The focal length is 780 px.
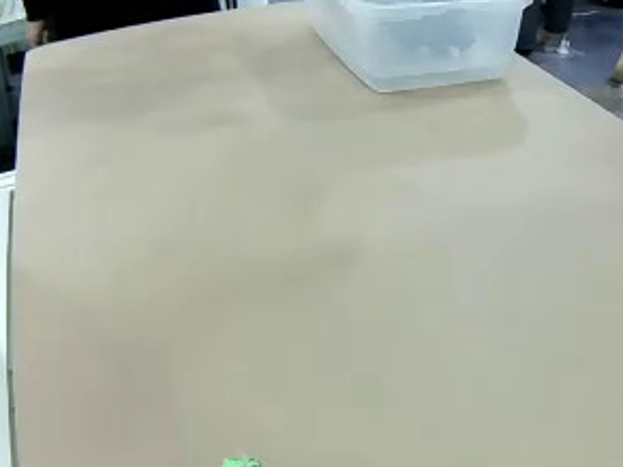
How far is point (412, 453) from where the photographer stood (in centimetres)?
40.5

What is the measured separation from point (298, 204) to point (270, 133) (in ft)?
0.46

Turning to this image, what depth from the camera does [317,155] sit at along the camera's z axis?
0.71 metres

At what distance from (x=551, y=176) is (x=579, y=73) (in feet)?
9.54

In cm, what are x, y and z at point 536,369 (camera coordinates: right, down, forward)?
(13.6, 8.3, 45.1)

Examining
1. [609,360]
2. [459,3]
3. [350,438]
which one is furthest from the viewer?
[459,3]

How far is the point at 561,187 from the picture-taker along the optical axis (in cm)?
63.7

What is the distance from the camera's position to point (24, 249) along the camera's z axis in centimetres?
60.9

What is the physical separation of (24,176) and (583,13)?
403.1cm

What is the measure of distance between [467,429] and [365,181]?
0.968ft

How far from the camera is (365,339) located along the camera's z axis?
0.49 metres

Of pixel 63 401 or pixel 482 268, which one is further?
pixel 482 268

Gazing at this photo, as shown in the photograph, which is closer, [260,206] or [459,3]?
[260,206]

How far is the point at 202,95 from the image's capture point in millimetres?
849

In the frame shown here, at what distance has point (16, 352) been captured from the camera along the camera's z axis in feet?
1.64

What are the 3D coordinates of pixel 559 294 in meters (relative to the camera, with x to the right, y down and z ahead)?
(0.171, 0.042, 0.512)

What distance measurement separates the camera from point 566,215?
1.957ft

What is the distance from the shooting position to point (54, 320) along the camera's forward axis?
1.731 ft

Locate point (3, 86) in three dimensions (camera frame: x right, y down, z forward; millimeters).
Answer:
(-1141, -539, 2648)

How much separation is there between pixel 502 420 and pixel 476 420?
0.01m

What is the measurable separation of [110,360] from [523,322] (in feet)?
0.89

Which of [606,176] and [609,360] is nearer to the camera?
[609,360]

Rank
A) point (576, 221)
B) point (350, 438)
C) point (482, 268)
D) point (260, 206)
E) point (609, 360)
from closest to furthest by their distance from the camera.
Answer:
point (350, 438) → point (609, 360) → point (482, 268) → point (576, 221) → point (260, 206)
